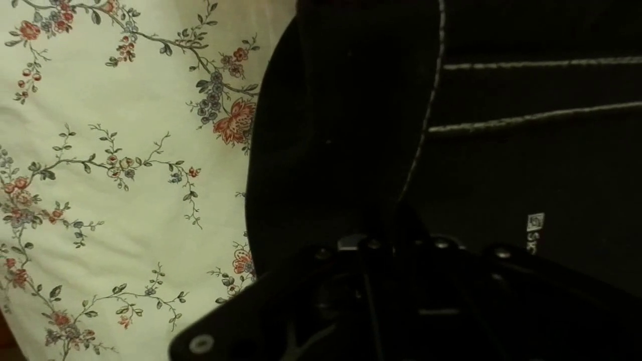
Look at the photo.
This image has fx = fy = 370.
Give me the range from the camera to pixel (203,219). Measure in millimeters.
288
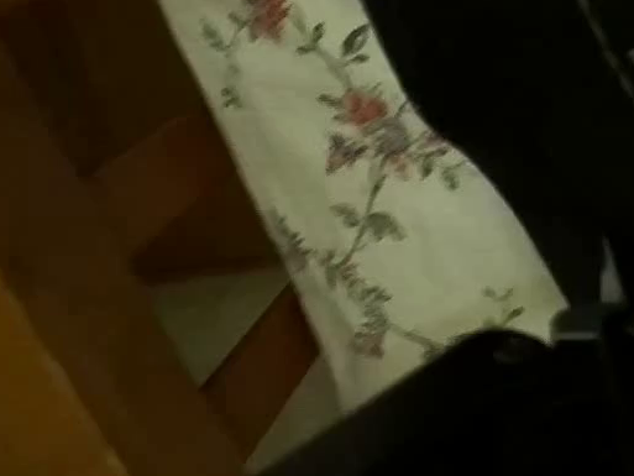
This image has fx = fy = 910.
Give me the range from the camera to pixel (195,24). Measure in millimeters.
365
